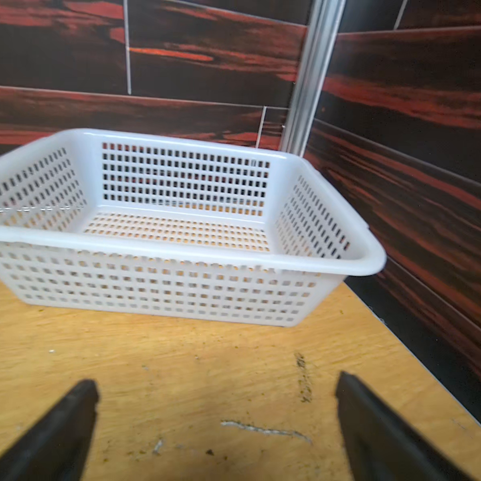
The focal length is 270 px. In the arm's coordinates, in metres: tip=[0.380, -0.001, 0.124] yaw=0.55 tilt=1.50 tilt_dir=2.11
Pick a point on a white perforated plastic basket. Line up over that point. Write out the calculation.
White perforated plastic basket: pixel (154, 292)
Where the gripper would land: below the picture
Offset right in the picture ≈ -0.041 m
Offset up in the picture ≈ 0.121 m
Picture right, in the arm's axes = (cos(yaw), sin(yaw)) = (cos(0.55), sin(0.55)) = (0.853, 0.523)
Picture up, in the arm's axes = (-sin(yaw), cos(yaw)) = (-0.523, 0.853)
Move = offset right · picture right + offset up · picture up = -0.041 · (0.853, 0.523) + 0.121 · (-0.523, 0.853) = (-0.098, 0.082) m
Target = tip + move = (0.380, -0.001) + (-0.098, 0.082) = (0.282, 0.081) m
Length of the move = √((-0.098)² + 0.082²) = 0.128 m
Already lined up (within 0.02 m)? 0.128 ≥ 0.02, so no
